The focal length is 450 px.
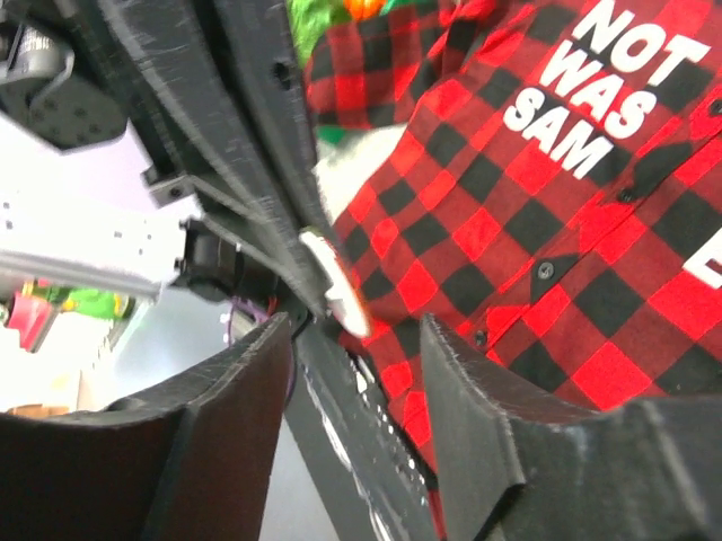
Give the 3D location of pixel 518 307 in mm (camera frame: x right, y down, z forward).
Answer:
(123, 32, 366)

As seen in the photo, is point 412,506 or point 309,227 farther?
point 412,506

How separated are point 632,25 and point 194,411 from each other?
0.453 m

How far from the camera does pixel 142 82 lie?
0.490 ft

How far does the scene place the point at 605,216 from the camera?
13.58 inches

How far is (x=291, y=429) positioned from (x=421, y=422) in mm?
188

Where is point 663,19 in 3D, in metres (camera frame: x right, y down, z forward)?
(0.239, -0.202, 0.357)

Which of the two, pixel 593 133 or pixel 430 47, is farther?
pixel 430 47

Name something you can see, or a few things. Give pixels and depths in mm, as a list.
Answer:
- red-and-black plaid shirt (495, 225): 402 mm
- brooch (333, 287): 155 mm

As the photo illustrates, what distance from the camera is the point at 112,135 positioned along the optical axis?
25.3 cm

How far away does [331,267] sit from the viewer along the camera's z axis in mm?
151

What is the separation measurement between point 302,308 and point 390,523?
0.852 feet

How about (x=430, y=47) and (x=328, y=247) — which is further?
(x=430, y=47)

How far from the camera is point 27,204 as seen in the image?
0.405m

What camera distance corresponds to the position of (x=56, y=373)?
1145 millimetres

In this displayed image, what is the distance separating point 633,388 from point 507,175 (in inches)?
8.09

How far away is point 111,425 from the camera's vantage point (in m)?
0.049

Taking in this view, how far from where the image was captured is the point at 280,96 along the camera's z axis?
149 millimetres
